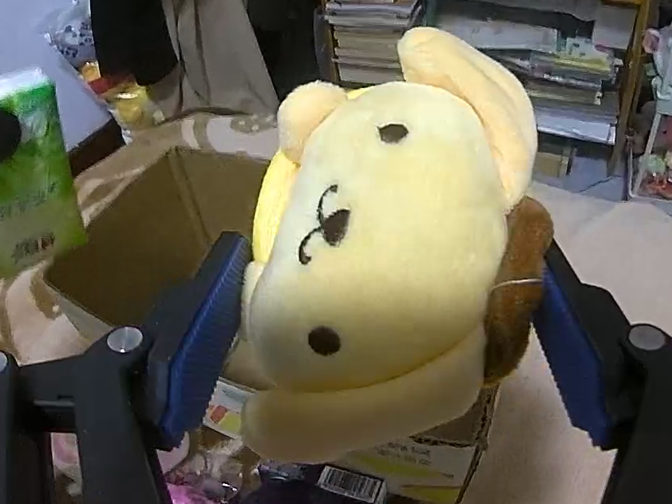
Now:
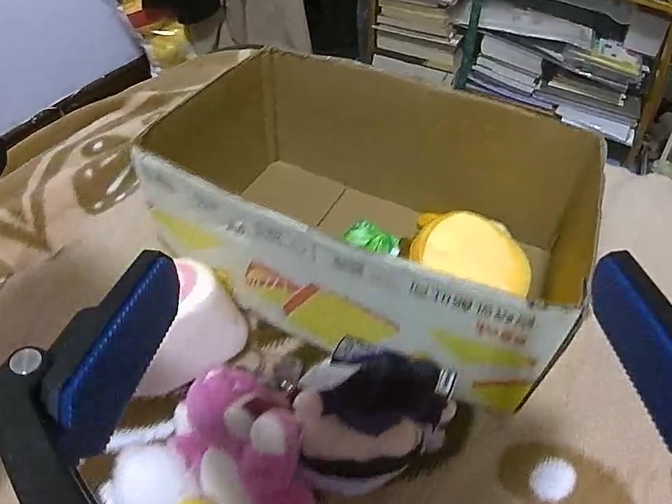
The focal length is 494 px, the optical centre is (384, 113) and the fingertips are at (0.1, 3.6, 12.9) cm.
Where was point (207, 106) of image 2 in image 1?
[117, 223]
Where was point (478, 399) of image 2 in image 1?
[414, 496]
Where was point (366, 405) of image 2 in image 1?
out of view
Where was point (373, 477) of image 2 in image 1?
out of view
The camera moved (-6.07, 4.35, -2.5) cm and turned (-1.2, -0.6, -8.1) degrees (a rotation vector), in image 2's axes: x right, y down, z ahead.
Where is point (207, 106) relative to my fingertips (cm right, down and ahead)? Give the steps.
Same point in image 1: (117, 223)
Lens distortion: too large to triangulate
Depth by eye ≈ 30.4 cm
Right of the camera ≈ -11.5 cm
Down from the camera ≈ -0.4 cm
Offset = (right, down, depth) - fingertips = (-11.5, -0.4, 30.4) - (0.1, 3.6, 12.9) = (-11.6, -4.0, 17.5) cm
If I closed now, would that point be between the fingertips? no
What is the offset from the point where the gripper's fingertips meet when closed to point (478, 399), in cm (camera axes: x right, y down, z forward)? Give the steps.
Same point in image 1: (414, 496)
Lens distortion: too large to triangulate
Depth by eye ≈ 23.6 cm
Right of the camera ≈ 5.2 cm
Down from the camera ≈ 15.8 cm
Offset = (right, down, depth) - fingertips = (5.2, 15.8, 23.6) - (0.1, 3.6, 12.9) = (5.1, 12.2, 10.7) cm
If I closed now, would that point be between the fingertips? no
